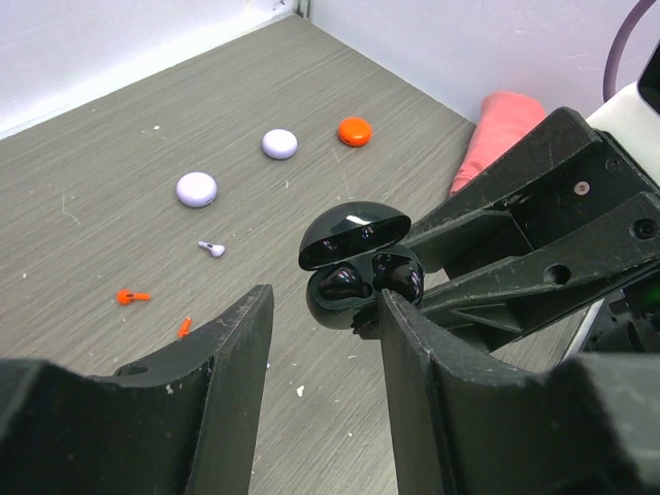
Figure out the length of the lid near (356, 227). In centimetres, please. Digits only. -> 4.1
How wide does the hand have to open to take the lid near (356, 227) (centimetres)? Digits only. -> 2.0
